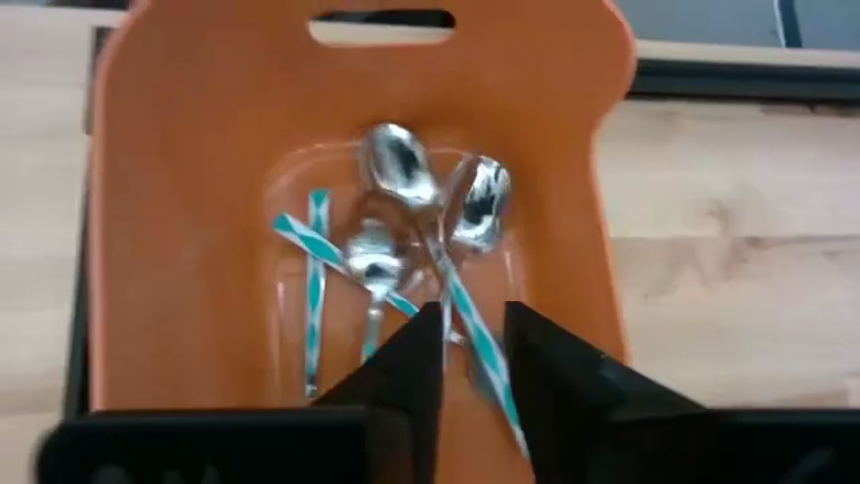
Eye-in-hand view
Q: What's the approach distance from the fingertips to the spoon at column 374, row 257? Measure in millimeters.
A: 124
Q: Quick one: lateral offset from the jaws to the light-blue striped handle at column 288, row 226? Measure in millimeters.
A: left by 89
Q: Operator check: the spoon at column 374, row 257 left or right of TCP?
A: left
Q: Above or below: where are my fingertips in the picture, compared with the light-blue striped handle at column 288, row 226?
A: below
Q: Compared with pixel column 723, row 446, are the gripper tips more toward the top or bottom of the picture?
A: top
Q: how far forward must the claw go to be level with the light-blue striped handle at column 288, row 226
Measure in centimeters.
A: 12.5
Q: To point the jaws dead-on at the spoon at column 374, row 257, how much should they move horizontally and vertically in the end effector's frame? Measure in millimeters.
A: left by 43, down by 31
